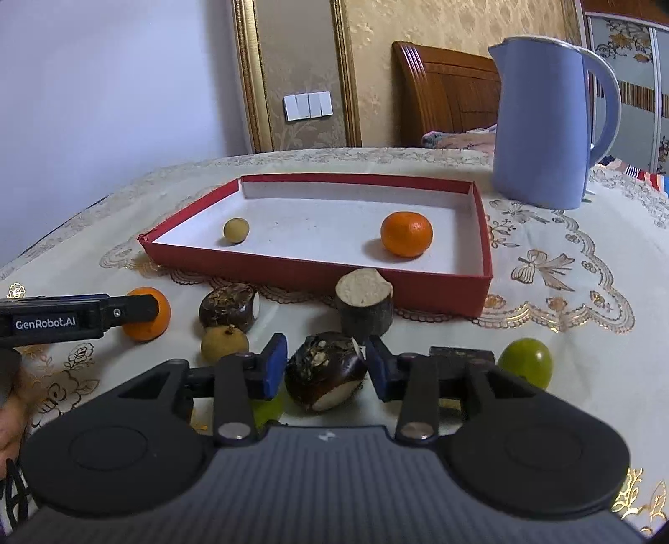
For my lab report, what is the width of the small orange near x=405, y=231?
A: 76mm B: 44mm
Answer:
B
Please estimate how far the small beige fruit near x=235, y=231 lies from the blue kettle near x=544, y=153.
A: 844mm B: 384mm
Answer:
B
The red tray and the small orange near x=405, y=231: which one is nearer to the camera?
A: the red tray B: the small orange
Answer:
B
